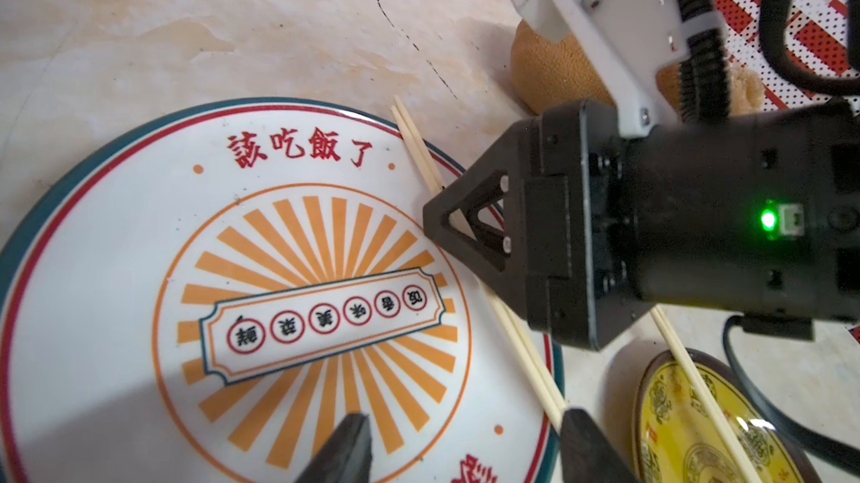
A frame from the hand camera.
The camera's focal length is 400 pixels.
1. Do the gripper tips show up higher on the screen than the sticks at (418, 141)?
no
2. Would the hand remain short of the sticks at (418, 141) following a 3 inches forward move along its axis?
yes
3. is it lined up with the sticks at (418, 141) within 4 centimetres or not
yes
